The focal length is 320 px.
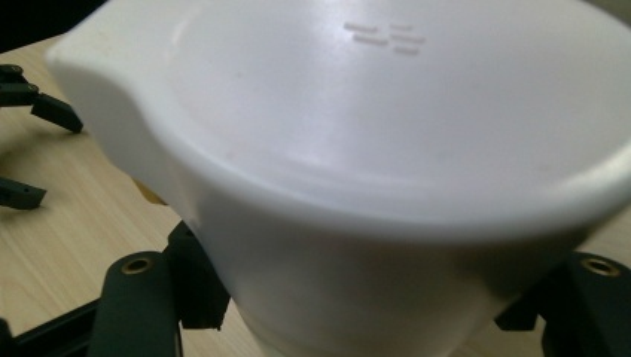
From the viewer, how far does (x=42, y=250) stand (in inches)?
9.26

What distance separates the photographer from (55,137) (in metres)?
0.31

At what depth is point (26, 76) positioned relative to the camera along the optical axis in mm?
371

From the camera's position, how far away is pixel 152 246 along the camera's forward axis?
238mm

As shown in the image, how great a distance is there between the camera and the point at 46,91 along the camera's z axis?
1.158 ft

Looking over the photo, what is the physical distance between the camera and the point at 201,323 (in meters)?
0.08

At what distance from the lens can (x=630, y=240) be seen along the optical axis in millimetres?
223

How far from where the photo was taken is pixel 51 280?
0.22 m

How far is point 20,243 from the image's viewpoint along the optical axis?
0.24 metres
